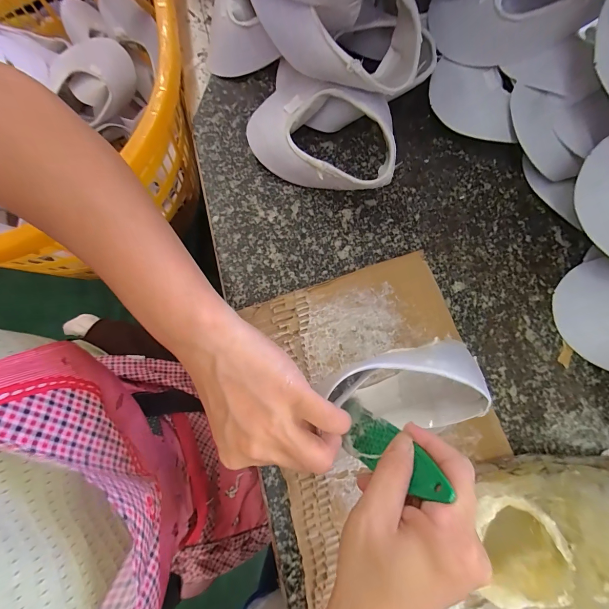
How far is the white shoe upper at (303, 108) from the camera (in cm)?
31.2
